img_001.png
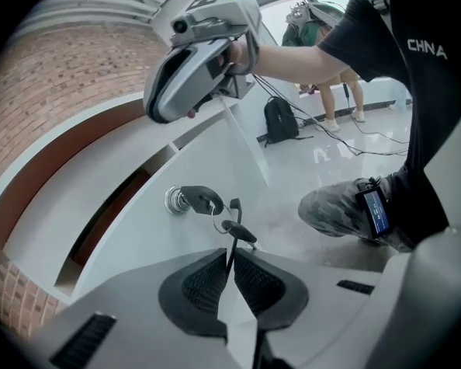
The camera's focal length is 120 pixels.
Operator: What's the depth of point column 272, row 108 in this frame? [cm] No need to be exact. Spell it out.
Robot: one hundred twenty-two centimetres
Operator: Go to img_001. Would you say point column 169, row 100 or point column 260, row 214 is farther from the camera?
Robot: point column 260, row 214
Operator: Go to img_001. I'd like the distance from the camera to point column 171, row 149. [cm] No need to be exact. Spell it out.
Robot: twenty-five centimetres
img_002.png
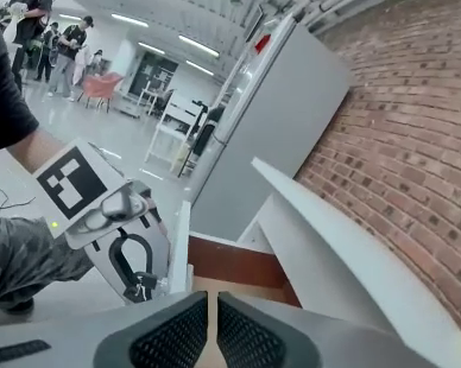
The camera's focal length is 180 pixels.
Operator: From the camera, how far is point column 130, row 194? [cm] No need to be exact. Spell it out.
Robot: eighteen centimetres
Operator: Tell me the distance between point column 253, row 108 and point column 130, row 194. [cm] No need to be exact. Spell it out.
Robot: ninety-six centimetres
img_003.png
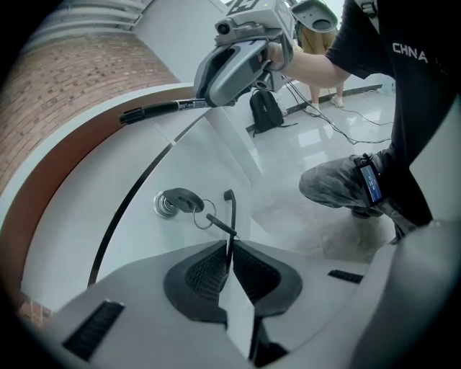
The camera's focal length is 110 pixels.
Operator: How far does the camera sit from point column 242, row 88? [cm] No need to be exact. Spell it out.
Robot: nine centimetres
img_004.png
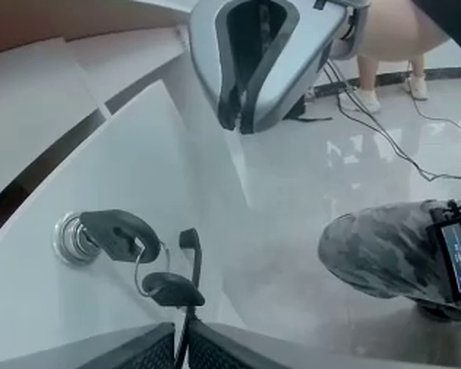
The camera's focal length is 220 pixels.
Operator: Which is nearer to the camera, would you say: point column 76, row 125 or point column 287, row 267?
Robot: point column 76, row 125
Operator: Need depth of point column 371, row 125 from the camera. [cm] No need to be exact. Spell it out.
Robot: one hundred twenty-four centimetres
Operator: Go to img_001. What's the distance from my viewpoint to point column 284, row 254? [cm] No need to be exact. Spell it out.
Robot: fifty-one centimetres
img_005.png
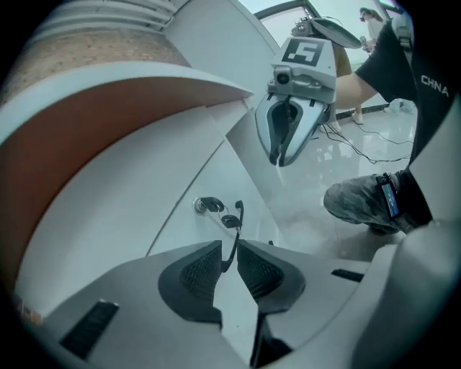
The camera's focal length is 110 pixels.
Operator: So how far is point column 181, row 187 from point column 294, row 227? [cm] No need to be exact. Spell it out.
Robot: seventy centimetres
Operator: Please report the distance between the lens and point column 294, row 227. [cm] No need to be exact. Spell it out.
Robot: fifty-nine centimetres
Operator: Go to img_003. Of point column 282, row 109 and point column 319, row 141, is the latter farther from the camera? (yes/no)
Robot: no
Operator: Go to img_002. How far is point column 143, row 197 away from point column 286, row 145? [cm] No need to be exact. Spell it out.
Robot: one hundred five centimetres
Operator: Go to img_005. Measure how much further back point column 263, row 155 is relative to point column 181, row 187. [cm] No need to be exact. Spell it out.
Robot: sixty-five centimetres
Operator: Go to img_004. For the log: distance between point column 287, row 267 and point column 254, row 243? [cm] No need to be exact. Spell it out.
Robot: sixteen centimetres
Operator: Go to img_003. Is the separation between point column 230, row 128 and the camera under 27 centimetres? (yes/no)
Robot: no
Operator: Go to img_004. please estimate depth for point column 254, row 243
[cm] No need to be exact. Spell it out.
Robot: eighty-two centimetres
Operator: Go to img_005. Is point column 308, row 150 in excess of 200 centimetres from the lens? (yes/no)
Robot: no
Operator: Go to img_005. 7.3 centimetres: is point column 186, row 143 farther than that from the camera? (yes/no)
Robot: yes
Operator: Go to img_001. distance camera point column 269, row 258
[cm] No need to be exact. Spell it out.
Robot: eight centimetres
